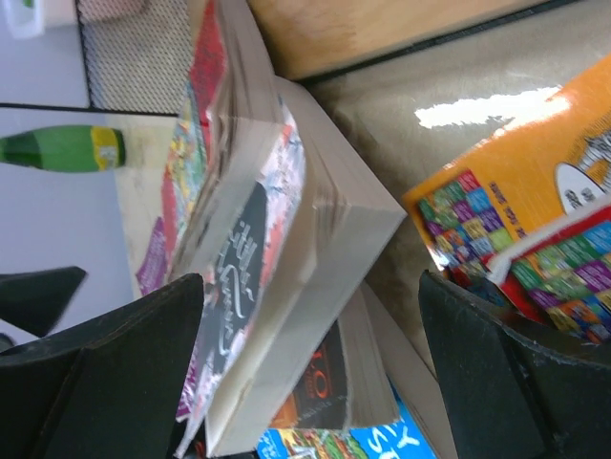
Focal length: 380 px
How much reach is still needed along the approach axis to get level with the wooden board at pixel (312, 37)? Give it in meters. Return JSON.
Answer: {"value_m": 0.126}
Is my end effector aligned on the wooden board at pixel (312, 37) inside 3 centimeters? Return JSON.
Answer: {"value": false}
